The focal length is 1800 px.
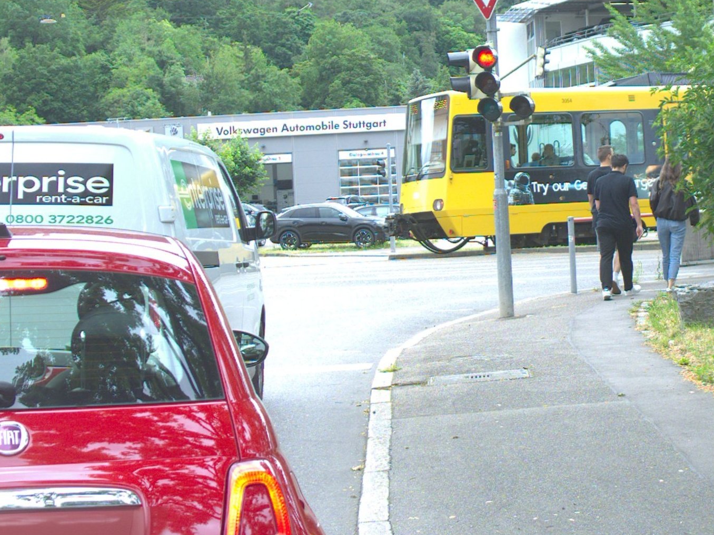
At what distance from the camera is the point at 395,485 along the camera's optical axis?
9441mm

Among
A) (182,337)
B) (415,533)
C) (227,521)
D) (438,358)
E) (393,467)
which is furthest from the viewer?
(438,358)

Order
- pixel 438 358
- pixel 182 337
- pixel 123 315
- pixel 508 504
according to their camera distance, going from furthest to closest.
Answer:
pixel 438 358
pixel 508 504
pixel 123 315
pixel 182 337

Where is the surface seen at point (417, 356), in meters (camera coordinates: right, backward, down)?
(0.54, -16.02, 0.79)

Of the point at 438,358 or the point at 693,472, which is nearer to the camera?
the point at 693,472

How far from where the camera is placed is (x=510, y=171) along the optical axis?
36840 mm

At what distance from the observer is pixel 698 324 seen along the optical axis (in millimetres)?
15945

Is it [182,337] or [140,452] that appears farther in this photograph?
[182,337]

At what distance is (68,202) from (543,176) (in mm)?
28452

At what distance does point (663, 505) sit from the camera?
8.46m

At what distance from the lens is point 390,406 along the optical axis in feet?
41.3

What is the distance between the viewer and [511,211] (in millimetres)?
36684

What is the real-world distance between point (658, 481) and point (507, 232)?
2789cm

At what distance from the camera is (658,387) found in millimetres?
12566

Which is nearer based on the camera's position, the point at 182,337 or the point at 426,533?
the point at 182,337

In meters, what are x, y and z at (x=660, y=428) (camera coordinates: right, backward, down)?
(1.77, -10.50, 0.93)

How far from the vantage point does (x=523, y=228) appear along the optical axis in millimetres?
36944

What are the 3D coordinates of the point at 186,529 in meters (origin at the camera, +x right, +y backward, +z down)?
(-0.40, -4.19, 0.60)

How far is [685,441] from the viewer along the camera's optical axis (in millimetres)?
10225

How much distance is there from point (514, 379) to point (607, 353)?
1847 mm

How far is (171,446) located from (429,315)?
17447 millimetres

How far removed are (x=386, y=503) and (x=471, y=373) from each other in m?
5.16

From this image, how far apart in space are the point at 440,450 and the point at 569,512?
2.10m
